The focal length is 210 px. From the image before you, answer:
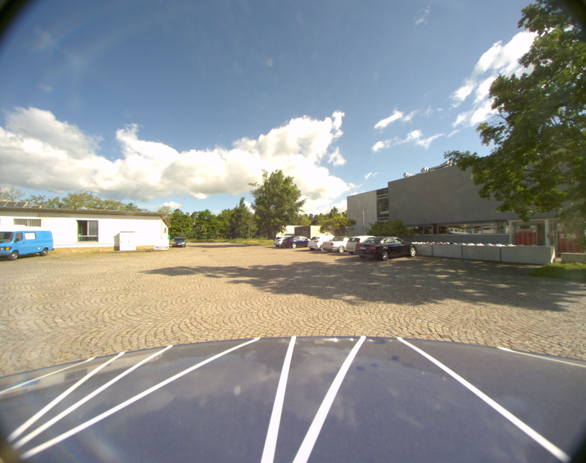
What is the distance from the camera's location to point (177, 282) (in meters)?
8.31

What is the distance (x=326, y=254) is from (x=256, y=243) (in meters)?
23.9

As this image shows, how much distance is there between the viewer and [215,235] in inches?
2820

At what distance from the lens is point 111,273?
10.2 metres

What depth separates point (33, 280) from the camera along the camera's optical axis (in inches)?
325

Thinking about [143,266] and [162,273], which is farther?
[143,266]

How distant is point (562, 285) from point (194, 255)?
851 inches

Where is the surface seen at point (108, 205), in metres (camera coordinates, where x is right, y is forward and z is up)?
(-52.22, 57.85, 7.89)

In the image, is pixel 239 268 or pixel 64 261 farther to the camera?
pixel 64 261

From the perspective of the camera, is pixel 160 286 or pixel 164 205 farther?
pixel 164 205

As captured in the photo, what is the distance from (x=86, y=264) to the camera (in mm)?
13190

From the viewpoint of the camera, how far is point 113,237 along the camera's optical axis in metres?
21.6

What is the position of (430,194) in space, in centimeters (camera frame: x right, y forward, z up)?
(1583, 2393, 450)

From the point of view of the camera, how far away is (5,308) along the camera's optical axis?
5.13 m

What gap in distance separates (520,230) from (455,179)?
10462mm

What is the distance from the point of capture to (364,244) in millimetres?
12747

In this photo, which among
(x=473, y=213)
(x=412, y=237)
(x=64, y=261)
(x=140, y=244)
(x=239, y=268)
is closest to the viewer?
(x=239, y=268)

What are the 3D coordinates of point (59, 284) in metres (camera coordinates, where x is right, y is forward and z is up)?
(-8.69, 7.61, -1.86)

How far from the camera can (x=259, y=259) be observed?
15.2 meters

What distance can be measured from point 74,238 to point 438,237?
3795 centimetres

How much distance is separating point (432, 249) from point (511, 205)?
5.47 m

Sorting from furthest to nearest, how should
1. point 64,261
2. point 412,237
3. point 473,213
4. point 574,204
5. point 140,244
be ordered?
point 412,237
point 140,244
point 473,213
point 64,261
point 574,204

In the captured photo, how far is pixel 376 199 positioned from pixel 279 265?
2313cm
